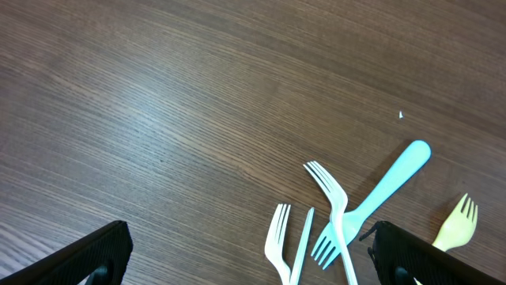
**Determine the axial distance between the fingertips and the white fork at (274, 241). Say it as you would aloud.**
ninety-five millimetres

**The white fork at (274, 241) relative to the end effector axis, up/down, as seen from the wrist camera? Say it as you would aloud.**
one hundred five millimetres down

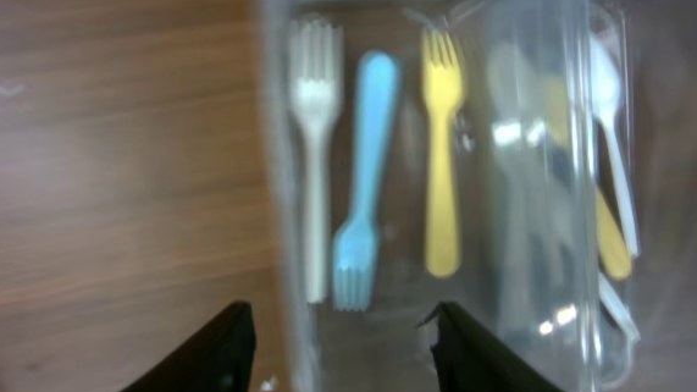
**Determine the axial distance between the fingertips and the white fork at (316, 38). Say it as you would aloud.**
one hundred ninety-one millimetres

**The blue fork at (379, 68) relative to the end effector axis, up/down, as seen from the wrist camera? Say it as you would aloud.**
twenty-four millimetres up

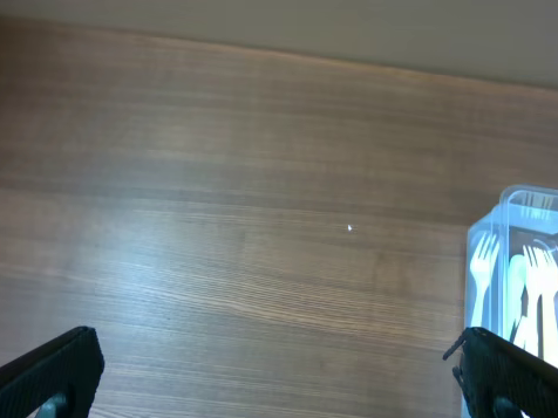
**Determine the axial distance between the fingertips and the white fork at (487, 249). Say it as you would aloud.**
three hundred twenty-seven millimetres

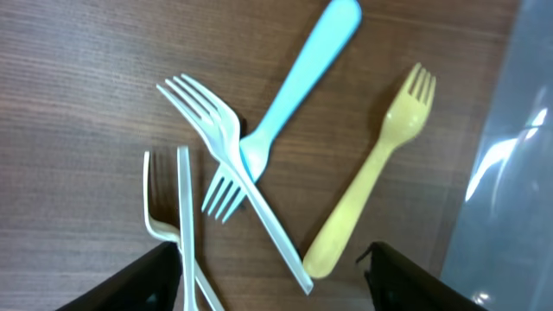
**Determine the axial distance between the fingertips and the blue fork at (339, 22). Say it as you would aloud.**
one hundred twenty-two millimetres

